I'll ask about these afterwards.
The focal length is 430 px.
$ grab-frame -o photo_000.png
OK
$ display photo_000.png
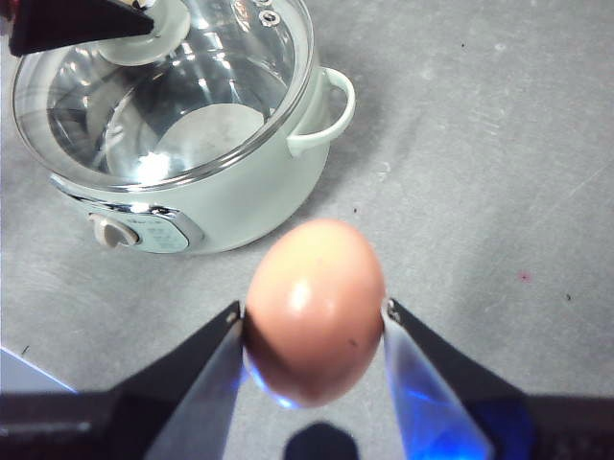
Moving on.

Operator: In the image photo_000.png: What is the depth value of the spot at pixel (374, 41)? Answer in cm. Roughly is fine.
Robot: 51 cm.
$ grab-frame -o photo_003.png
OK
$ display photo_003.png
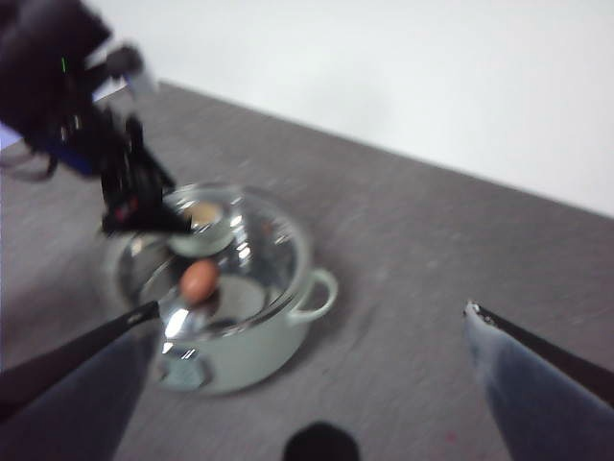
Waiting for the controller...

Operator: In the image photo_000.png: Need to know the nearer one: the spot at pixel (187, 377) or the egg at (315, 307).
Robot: The spot at pixel (187, 377).
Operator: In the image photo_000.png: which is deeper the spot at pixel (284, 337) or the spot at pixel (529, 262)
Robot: The spot at pixel (529, 262).
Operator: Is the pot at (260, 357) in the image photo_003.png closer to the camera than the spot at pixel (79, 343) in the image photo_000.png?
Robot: No.
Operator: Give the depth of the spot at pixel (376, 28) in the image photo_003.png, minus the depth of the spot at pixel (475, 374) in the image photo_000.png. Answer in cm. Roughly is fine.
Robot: 67 cm.
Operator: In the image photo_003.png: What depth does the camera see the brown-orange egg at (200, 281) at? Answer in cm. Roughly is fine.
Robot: 54 cm.
